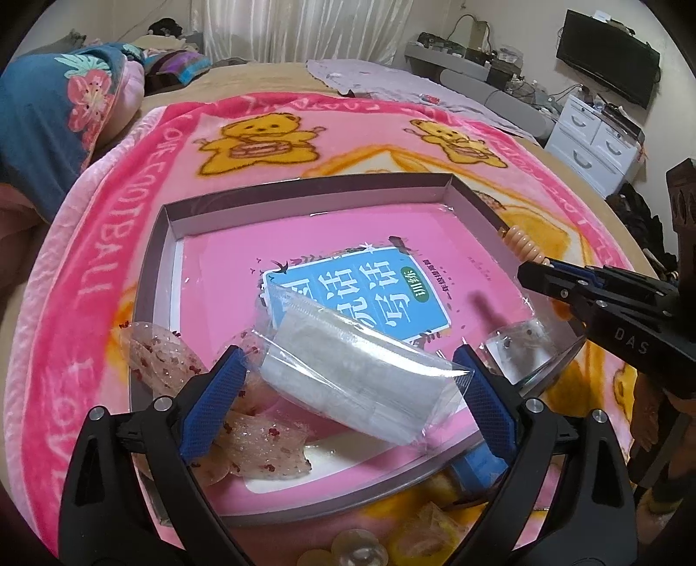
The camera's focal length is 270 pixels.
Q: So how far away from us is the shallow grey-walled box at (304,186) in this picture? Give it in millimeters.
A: 229 mm.
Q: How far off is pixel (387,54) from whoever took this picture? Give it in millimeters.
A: 2000 mm.
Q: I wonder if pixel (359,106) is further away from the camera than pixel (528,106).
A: No.
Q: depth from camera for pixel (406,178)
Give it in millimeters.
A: 261 mm.
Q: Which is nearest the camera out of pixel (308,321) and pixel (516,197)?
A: Pixel (308,321).
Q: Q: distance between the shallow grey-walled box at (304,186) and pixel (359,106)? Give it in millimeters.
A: 394 mm.
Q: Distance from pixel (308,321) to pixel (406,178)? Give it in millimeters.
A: 213 mm.
